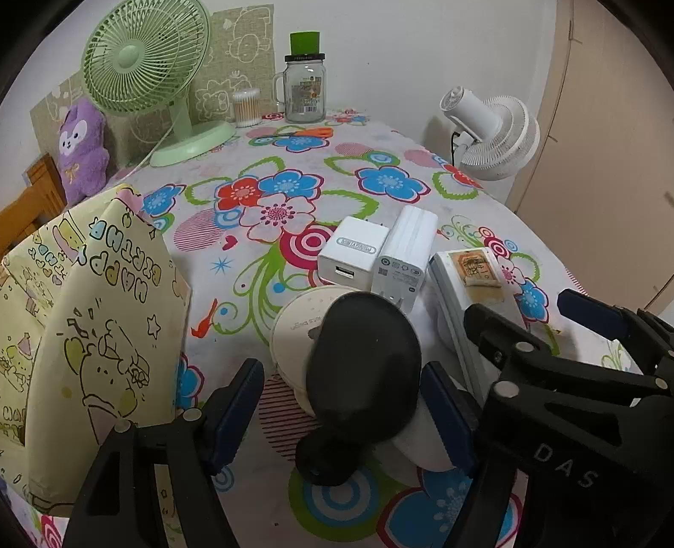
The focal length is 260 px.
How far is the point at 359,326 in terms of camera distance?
117 mm

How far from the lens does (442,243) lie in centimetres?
21.3

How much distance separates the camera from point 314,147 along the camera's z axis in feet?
1.12

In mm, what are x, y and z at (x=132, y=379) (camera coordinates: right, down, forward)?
(-91, 44, 82)

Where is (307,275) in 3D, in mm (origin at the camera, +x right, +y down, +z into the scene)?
(-21, 1, 186)

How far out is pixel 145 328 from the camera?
0.342ft

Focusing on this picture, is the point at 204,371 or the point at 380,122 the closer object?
the point at 204,371

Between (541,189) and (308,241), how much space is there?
118.7cm

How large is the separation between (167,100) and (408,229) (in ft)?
1.29

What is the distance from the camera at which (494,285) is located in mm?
136

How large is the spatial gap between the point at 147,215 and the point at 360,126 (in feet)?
1.34

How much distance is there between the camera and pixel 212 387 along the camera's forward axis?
13.0cm

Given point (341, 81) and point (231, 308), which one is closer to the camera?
point (231, 308)

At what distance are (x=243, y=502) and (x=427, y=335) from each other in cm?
14.6

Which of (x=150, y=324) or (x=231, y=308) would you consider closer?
(x=150, y=324)

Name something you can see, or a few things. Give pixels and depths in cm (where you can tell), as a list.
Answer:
- table (295, 166): 30.1 cm
- round cream case (295, 333): 14.6 cm
- yellow patterned bag (94, 319)

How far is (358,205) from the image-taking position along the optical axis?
0.799 feet

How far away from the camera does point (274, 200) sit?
0.25 metres
